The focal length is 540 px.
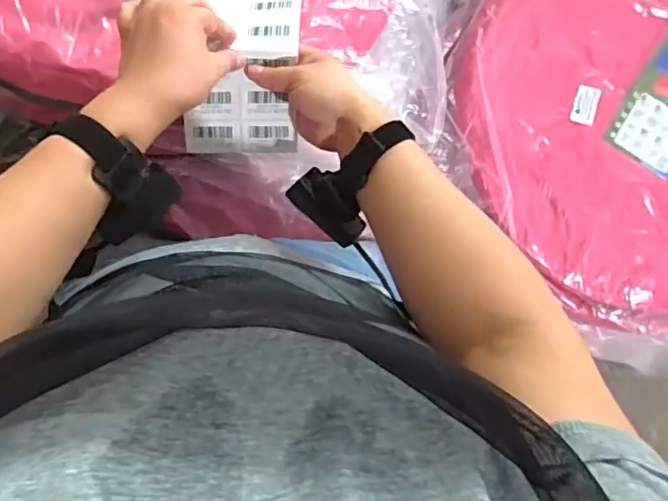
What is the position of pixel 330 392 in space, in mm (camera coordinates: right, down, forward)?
(-3, 59, 243)

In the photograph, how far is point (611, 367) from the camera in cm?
166.0

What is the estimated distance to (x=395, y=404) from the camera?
0.803ft

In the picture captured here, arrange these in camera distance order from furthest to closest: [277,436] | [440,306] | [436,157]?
[436,157] > [440,306] > [277,436]

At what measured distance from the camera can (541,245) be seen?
777 mm

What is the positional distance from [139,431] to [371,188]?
0.862ft

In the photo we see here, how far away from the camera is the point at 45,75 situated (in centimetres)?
43.8

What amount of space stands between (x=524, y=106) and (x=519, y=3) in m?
0.14

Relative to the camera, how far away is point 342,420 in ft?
0.77

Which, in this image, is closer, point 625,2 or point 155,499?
point 155,499

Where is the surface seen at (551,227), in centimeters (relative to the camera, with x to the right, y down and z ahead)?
(28.9, -3.8, 77.8)

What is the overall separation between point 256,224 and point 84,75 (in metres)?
0.35

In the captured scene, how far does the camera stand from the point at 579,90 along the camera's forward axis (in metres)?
0.75

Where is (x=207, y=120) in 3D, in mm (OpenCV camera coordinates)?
(-118, -121, 476)

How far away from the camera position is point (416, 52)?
56.3 cm

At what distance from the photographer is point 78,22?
448 mm

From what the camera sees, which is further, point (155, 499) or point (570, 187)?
point (570, 187)

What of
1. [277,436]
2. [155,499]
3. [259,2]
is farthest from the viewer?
[259,2]

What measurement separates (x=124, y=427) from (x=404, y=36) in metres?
0.46

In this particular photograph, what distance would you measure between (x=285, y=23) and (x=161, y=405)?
1.134ft

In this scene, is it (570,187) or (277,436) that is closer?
(277,436)

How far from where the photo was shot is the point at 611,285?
2.656 feet

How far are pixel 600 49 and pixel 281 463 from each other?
724 millimetres
